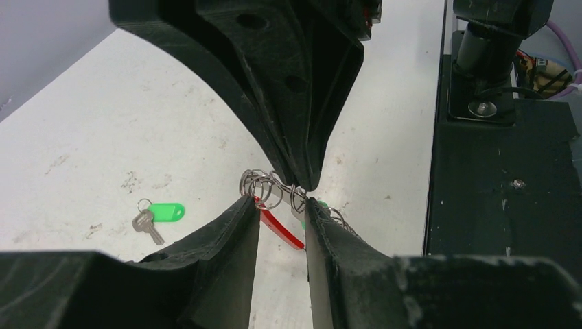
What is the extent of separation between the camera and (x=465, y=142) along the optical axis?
0.332m

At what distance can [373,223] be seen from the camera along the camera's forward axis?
0.957 ft

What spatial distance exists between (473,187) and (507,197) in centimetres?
3.0

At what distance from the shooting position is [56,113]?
0.510m

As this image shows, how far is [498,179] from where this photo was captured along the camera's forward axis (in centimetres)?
29.7

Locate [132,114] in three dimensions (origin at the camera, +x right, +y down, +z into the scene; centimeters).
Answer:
(-25.0, -8.6, 47.2)

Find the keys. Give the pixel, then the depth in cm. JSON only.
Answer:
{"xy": [159, 214], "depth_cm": 33.7}

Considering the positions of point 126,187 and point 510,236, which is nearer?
point 510,236

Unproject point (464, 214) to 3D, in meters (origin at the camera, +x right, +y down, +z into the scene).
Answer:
(0.168, 0.044, 0.282)

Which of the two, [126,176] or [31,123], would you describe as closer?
[126,176]

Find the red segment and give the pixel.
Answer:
(281, 229)

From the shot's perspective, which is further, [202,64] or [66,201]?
[66,201]

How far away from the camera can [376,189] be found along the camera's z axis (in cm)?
31.5

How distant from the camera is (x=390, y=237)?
0.280 m

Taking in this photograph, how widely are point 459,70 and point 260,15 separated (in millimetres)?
398

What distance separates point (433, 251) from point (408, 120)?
17.1 centimetres

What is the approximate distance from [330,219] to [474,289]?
0.078 metres

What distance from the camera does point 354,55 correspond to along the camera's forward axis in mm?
135

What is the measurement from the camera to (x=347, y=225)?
293 millimetres
